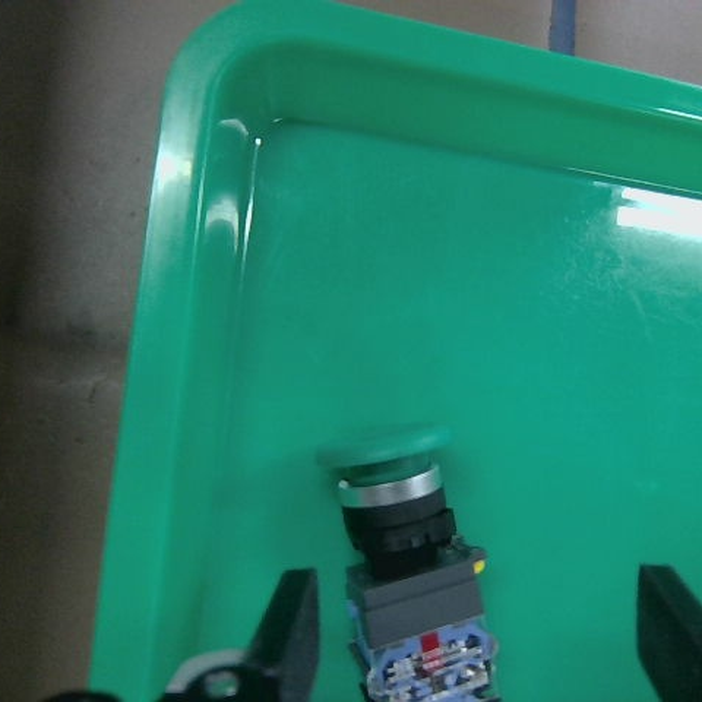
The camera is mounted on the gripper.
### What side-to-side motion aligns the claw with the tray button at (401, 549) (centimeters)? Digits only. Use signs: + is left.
1.9

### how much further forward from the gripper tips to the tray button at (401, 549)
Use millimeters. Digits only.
27

